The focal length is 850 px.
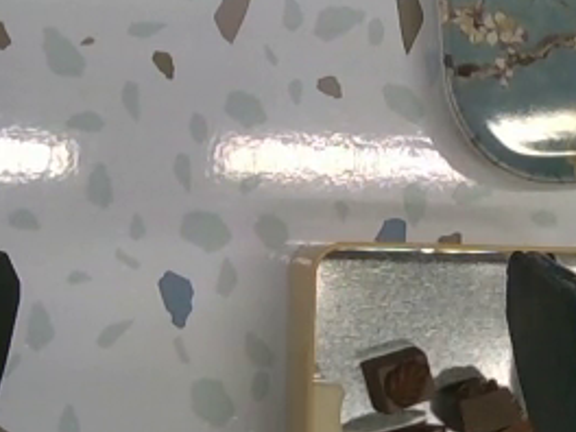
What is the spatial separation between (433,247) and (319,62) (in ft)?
0.286

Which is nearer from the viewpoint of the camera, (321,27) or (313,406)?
(313,406)

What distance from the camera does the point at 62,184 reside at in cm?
32.7

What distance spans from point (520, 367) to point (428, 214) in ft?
0.692

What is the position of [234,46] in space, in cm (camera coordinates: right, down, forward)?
(-2.1, -6.8, 33.9)

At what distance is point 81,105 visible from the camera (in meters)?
0.329

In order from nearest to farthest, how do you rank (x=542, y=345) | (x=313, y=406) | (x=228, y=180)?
(x=542, y=345)
(x=313, y=406)
(x=228, y=180)

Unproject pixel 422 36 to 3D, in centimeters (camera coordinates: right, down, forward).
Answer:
(5.6, -7.6, 35.1)

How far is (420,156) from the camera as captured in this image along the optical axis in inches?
13.77

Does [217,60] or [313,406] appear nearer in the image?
[313,406]

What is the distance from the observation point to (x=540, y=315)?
129mm

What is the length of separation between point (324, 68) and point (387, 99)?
0.029 meters

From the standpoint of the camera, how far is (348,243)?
32.0cm

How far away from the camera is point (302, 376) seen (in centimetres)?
32.0

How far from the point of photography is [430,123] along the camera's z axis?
35.1cm

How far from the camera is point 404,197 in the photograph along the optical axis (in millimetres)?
348

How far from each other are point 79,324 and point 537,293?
0.231m

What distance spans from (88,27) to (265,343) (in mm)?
142

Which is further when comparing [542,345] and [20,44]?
[20,44]

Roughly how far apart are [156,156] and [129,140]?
1.2 centimetres

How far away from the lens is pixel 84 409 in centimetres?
32.7

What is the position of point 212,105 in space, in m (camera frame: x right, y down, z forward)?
(-0.030, -0.044, 0.337)

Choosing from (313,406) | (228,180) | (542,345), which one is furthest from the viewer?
(228,180)
